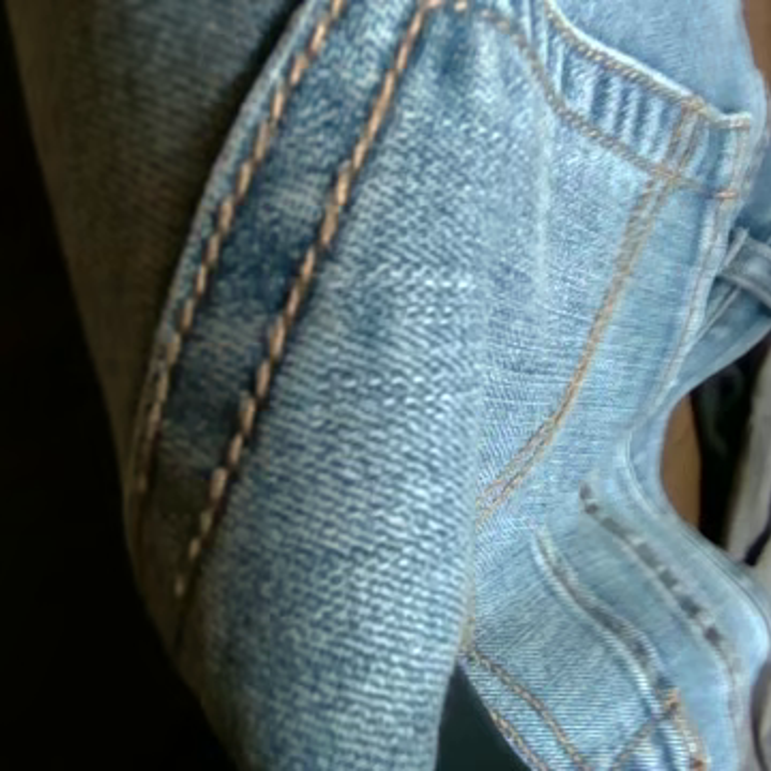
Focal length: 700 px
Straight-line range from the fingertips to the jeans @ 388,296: 0.053 m.
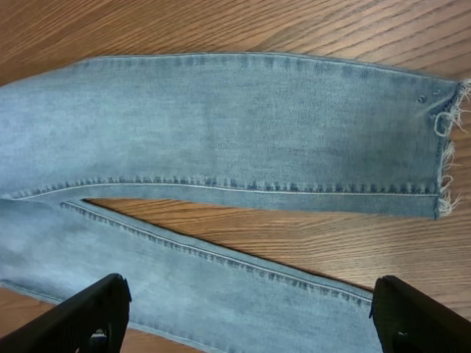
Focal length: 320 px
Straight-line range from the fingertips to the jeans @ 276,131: 0.245 m.
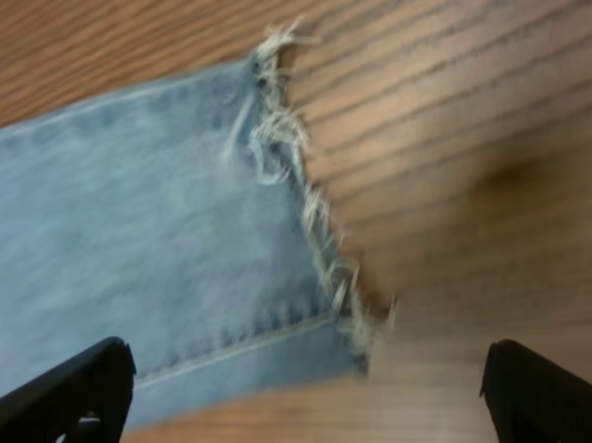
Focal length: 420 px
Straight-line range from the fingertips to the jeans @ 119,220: 0.130 m.
